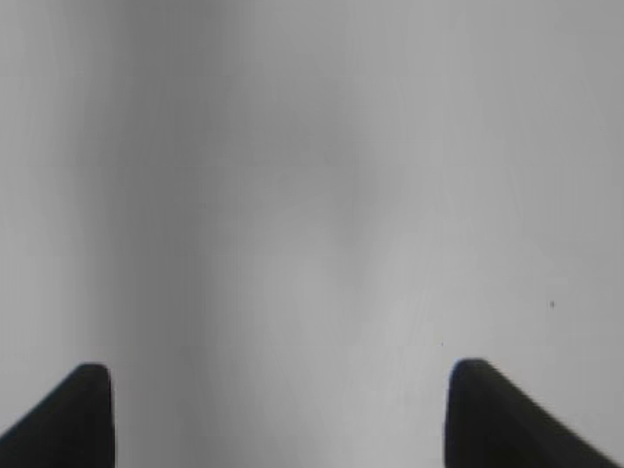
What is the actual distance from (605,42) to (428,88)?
6.7cm

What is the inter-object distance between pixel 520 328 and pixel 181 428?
14.1cm

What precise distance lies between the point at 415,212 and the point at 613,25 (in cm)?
10.1

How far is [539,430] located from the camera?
0.096m

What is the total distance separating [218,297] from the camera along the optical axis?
0.909 ft

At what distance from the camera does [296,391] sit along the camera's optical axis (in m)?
0.280

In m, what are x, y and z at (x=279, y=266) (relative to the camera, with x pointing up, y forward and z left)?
(-0.013, 0.276, 0.013)

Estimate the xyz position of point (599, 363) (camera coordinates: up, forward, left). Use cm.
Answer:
(-5.0, 27.9, -11.0)

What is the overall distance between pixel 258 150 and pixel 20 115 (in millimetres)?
98

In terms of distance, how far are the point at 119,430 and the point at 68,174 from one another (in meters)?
0.107

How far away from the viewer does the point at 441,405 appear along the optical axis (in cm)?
28.0

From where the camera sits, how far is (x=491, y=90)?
0.269 m

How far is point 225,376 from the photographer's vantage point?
0.918ft

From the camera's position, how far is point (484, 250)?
0.275 meters

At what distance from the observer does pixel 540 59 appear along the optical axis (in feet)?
0.880

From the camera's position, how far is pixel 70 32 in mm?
268

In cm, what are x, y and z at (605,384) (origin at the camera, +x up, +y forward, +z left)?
(-5.8, 28.0, -11.3)

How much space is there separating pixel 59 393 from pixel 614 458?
0.244 m
